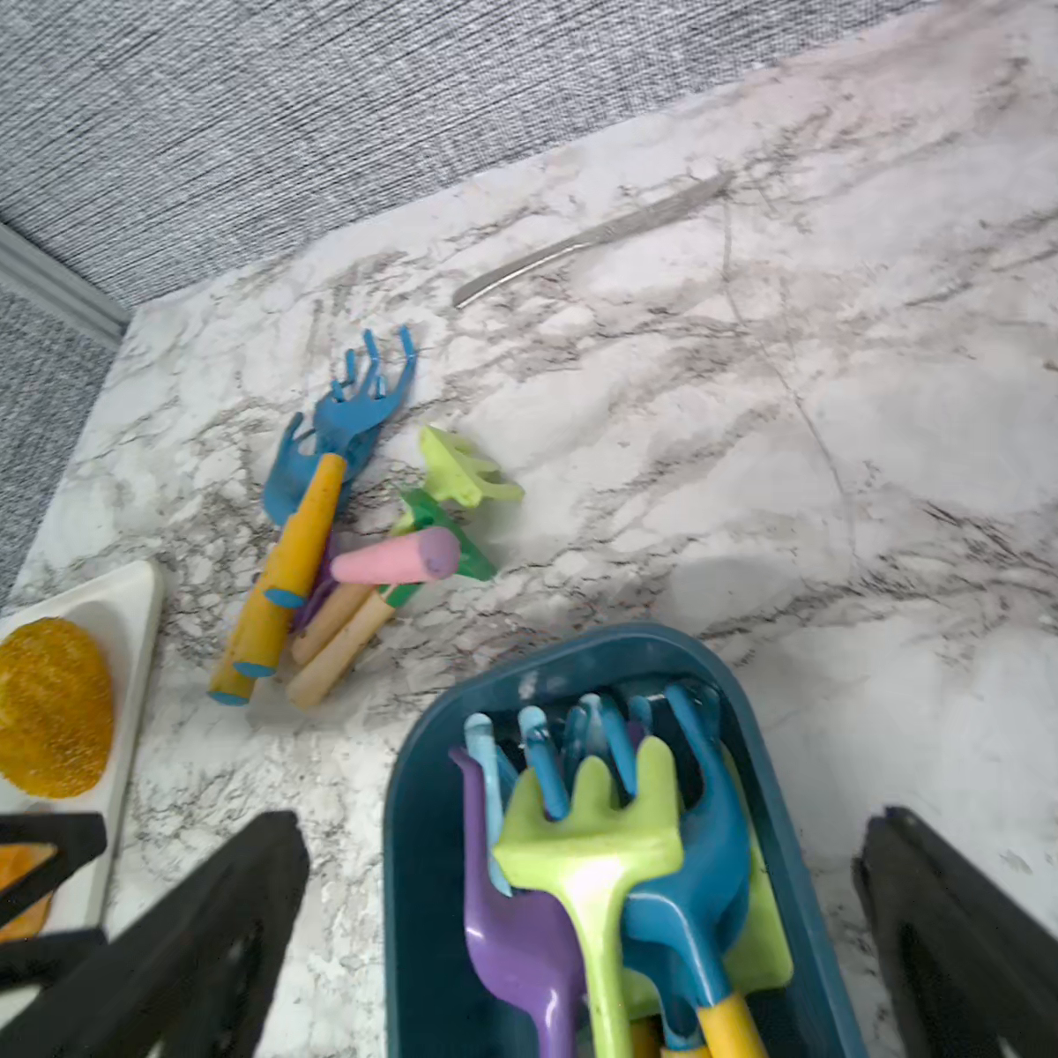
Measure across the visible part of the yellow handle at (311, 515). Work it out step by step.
Real span ~ 10.5 cm
Edges: (278, 604), (335, 454)
Apparent span = sqrt((335 - 278)**2 + (604 - 454)**2) = 160 px
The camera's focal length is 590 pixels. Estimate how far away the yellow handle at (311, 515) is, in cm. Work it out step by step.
Depth = focal length * real span / apparent span = 590 * 10.5 / 160 = 38.7 cm
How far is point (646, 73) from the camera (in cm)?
47.1
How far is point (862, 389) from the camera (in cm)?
31.4
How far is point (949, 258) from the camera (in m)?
0.322
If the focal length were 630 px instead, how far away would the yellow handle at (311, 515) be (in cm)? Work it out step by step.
Depth = focal length * real span / apparent span = 630 * 10.5 / 160 = 41.3 cm
